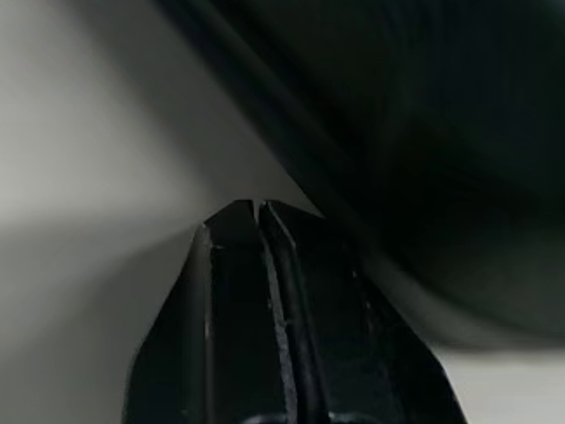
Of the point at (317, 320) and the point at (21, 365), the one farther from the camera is the point at (21, 365).
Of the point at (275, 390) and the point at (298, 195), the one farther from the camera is the point at (298, 195).
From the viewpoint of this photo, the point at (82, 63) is 0.11 m away.
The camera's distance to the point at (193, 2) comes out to 0.09 m.
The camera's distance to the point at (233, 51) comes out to 0.09 m.
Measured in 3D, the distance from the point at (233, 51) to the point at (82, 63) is 0.03 m.
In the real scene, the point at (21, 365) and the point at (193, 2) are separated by 0.05 m, point to point.
